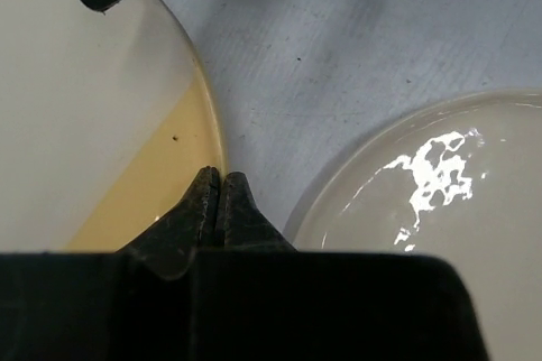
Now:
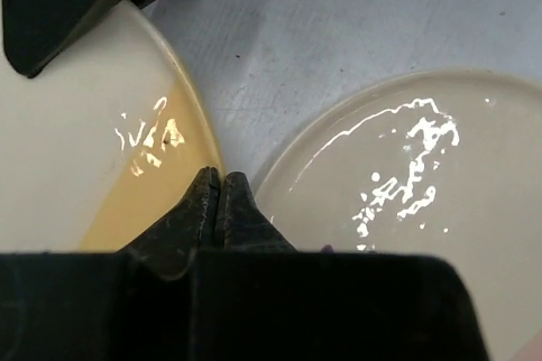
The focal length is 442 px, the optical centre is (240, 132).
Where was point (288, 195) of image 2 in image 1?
[344, 209]
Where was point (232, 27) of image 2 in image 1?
[295, 27]
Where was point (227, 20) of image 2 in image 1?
[290, 20]
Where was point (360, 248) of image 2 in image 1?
hidden
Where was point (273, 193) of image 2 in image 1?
[327, 206]
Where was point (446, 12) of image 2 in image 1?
[526, 26]
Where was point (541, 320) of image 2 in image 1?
out of view
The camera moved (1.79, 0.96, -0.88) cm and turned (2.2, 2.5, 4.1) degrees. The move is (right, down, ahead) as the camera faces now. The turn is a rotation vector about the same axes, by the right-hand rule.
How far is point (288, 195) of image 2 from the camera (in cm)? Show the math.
Match in image 1: (344, 209)
Lens distortion: small
Without the rotation = (344, 209) rotated by (-2.2, -2.5, -4.1) degrees = (330, 219)
Shift in x = 330 - 288 = 42 px
Pixels from centre = 330 - 240 = 90 px
Depth = (focal length · move right - pixels from centre · move ahead) / shift = (442 · 1.79 - 90 · (-0.88)) / 42 = (791.18 - (-79.2)) / 42 = 870.38 / 42 = 20.7 cm
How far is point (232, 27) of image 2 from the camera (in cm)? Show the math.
Match in image 1: (295, 27)
Lens distortion: small
Without the rotation = (295, 27) rotated by (-2.2, -2.5, -4.1) degrees = (268, 42)
Shift in x = 268 - 232 = 36 px
Pixels from centre = 268 - 240 = 28 px
Depth = (focal length · move right - pixels from centre · move ahead) / shift = (442 · 1.79 - 28 · (-0.88)) / 36 = (791.18 - (-24.64)) / 36 = 815.82 / 36 = 22.7 cm
